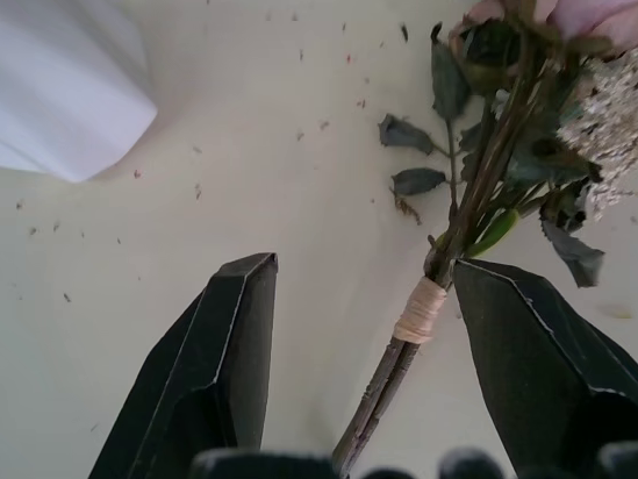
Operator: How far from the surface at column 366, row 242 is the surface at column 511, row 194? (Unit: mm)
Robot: approximately 62 millimetres
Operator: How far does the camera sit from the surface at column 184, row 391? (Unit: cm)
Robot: approximately 6.2 centimetres
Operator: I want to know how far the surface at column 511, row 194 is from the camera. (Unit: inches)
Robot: approximately 6.4 inches
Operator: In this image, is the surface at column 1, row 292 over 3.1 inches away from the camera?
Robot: yes
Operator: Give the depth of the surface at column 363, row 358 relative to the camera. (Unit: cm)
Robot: approximately 18.8 centimetres
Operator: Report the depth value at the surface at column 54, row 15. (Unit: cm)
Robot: approximately 13.9 centimetres
